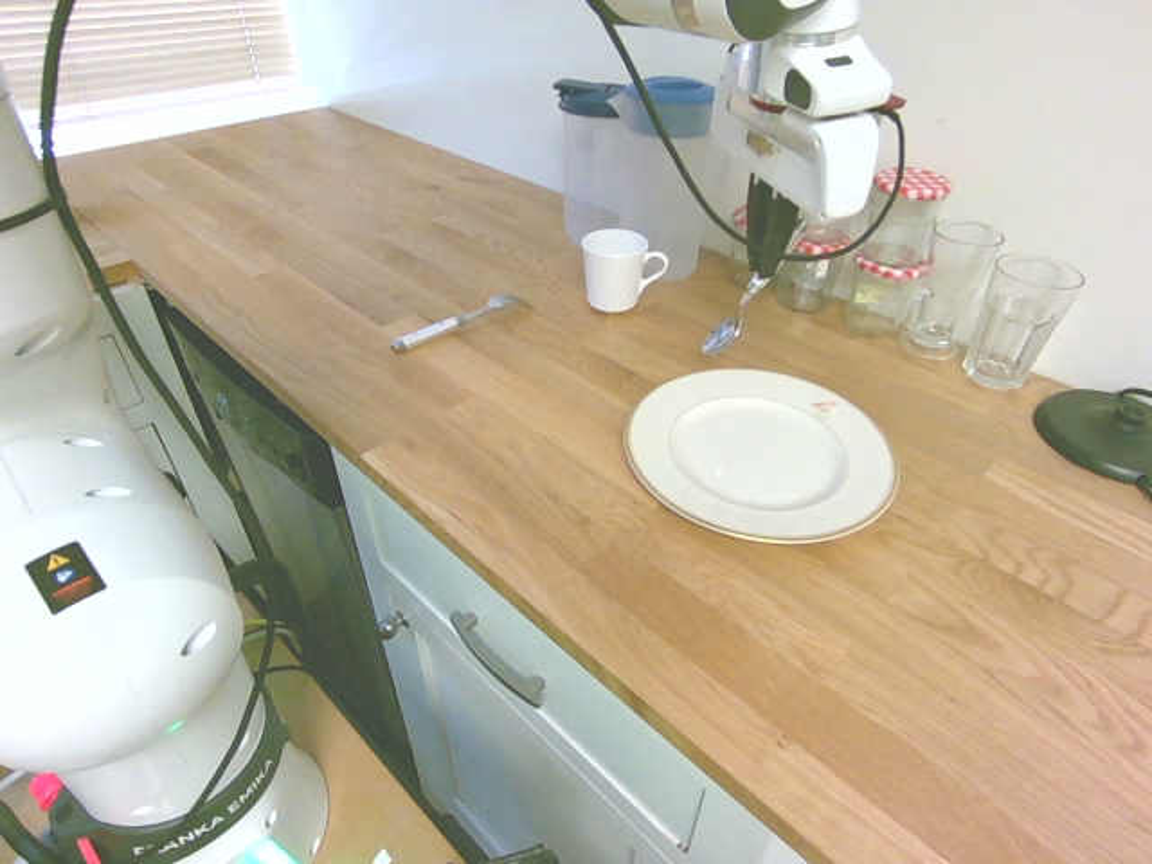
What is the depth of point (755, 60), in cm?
54.7
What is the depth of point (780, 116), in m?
0.576
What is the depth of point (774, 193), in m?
0.624
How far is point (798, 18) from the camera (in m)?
0.469
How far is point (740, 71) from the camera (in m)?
0.568
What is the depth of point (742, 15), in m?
0.450
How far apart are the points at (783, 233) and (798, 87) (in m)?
0.151
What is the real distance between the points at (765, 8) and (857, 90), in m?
0.105
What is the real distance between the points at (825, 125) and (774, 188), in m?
0.104
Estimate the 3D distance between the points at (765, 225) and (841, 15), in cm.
17.8
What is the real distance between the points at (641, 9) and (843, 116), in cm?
16.5
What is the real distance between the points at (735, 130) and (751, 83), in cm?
8.6
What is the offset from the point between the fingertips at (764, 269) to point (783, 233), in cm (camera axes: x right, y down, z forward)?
0.6, -2.3, -4.4
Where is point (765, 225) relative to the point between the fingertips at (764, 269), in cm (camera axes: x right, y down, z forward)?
-1.0, -2.9, -4.4
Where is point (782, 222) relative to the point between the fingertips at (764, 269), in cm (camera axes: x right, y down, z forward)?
0.2, -3.0, -5.5
